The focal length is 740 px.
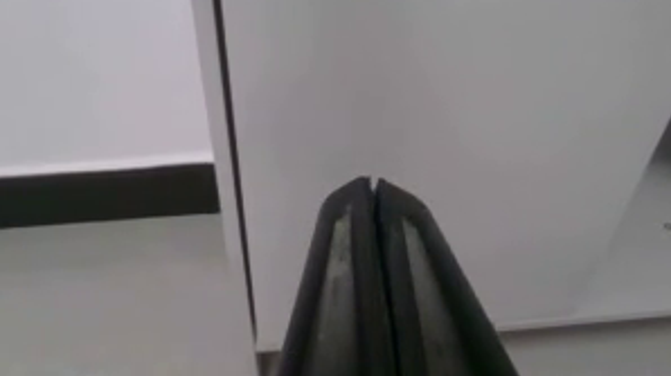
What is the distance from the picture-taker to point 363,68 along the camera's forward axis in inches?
12.87

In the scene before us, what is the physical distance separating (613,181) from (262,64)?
8.36 inches

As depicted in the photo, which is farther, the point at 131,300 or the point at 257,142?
the point at 131,300

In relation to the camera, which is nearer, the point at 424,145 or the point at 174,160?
the point at 424,145

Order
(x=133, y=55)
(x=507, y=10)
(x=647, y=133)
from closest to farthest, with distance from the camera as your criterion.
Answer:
(x=507, y=10) < (x=647, y=133) < (x=133, y=55)

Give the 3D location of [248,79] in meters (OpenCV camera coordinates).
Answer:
(-0.039, -0.047, 0.321)

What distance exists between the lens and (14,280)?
66.0cm

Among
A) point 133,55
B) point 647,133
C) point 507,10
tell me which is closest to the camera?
point 507,10

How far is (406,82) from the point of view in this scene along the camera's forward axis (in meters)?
0.337

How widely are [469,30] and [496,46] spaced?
0.017m

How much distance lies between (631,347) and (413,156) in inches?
15.01

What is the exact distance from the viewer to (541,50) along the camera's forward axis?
336 mm

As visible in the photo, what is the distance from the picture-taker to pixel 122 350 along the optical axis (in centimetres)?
62.2

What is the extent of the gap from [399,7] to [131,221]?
0.470m

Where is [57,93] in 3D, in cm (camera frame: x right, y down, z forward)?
(-23.5, -7.9, 60.9)

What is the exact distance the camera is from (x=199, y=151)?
670 mm

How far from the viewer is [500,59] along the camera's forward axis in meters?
0.336

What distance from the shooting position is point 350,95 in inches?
13.27

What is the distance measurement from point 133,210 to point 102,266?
0.203ft

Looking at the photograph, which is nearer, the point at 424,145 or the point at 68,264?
the point at 424,145

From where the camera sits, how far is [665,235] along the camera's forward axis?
1.862 feet

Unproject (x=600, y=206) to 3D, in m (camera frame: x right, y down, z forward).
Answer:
(0.151, 0.011, 0.424)

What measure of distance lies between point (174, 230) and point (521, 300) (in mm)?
356
